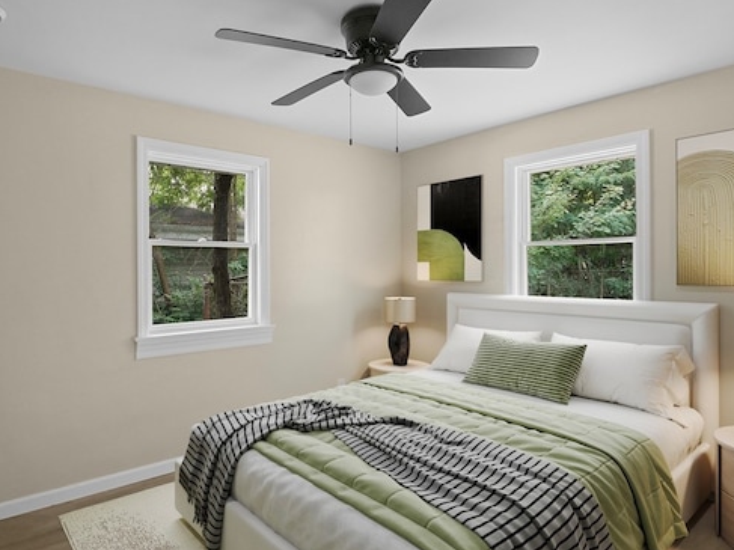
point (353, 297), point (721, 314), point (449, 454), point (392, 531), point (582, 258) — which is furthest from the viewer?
point (353, 297)

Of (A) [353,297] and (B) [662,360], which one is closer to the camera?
(B) [662,360]

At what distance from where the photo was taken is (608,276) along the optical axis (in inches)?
143

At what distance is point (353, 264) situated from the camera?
452 centimetres

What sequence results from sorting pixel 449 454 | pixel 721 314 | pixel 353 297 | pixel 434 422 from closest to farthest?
pixel 449 454
pixel 434 422
pixel 721 314
pixel 353 297

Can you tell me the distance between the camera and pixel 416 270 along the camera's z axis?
15.7ft

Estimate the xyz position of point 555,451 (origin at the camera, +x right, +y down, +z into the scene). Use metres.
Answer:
(0.80, 0.75, 2.17)

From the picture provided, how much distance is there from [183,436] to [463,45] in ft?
10.2

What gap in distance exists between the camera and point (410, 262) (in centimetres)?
487

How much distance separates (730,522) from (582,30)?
8.36 ft

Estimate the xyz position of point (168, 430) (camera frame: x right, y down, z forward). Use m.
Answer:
(-1.41, 1.09, 3.39)

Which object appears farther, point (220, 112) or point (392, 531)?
point (220, 112)

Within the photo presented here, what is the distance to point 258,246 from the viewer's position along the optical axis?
3.89m

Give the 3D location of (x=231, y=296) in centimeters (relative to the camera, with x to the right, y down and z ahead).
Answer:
(-109, 17, 385)

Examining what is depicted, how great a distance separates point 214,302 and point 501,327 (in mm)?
2247

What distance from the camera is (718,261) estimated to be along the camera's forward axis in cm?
306

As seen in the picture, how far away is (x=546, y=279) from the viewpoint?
13.1 ft

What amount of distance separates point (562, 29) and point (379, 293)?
2.80 m

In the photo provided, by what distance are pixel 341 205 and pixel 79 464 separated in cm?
280

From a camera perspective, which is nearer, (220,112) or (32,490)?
(32,490)

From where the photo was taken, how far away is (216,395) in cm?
362

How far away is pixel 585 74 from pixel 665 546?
253cm

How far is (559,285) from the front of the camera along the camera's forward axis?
12.8 ft
